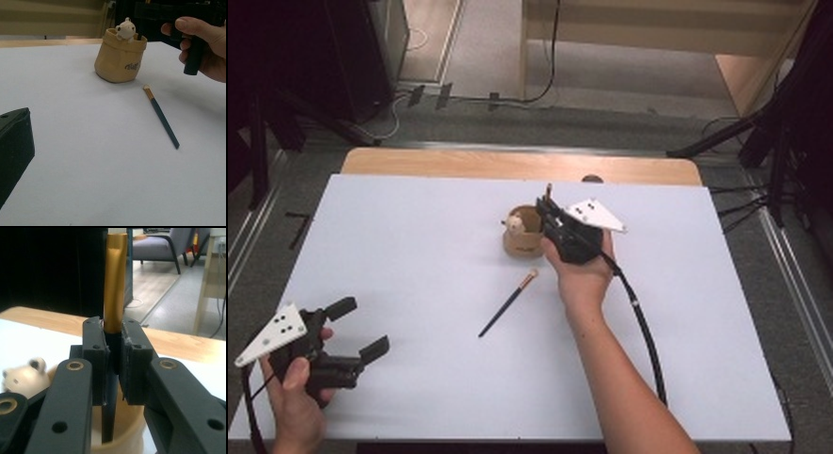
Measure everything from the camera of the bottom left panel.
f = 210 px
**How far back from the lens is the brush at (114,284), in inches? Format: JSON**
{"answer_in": 3.7}

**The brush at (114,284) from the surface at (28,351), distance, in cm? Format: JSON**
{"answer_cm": 25.3}

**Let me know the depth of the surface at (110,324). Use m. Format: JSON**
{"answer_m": 0.102}

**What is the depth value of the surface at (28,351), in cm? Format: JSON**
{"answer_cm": 30.7}

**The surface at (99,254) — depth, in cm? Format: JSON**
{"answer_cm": 128.8}

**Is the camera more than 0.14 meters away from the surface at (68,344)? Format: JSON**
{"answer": true}

